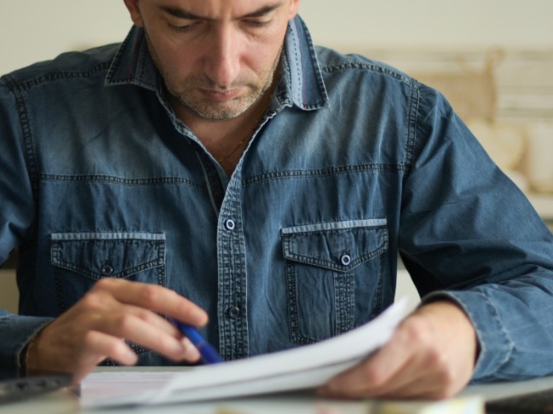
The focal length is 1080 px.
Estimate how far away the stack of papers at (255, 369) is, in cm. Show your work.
Opposite edges: (82, 406), (395, 330)
True size ≈ 28.3 cm
Size in pixels = √((395 − 82)² + (406 − 330)²) = 322 px
Distance = focal length × true size ÷ size in pixels = 1080 × 28.3 ÷ 322 = 94.9 cm
